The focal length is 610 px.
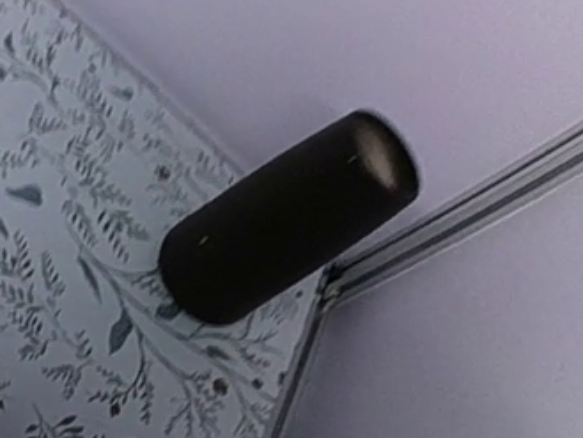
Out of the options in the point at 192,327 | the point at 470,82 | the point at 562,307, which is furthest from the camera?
the point at 470,82

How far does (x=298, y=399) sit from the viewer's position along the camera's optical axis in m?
0.539

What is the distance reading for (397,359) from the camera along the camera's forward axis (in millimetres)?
528

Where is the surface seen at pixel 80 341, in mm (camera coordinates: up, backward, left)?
(-89, -410, 151)

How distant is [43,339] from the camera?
388 millimetres

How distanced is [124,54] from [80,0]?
7.4 cm

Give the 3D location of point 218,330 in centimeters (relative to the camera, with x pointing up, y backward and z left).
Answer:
(-9.5, -50.7, 6.1)

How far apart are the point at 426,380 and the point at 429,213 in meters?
0.205

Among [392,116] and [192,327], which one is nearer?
[192,327]

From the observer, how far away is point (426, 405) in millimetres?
453

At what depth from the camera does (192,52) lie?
581 mm

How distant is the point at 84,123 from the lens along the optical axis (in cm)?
50.5

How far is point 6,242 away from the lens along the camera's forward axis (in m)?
0.401

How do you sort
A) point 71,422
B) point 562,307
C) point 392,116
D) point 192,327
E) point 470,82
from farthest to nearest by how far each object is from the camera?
point 392,116, point 470,82, point 192,327, point 562,307, point 71,422

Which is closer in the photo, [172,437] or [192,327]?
[172,437]

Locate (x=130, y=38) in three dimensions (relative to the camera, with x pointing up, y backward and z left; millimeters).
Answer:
(186, -584, 161)

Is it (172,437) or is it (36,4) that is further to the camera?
(36,4)

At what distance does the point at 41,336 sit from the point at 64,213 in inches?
4.15

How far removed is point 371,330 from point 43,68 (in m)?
0.401

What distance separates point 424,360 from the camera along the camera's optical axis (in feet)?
1.630

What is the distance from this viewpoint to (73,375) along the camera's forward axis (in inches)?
15.46

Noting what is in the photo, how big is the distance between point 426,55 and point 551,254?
0.667 feet

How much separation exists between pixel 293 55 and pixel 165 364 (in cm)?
30.3
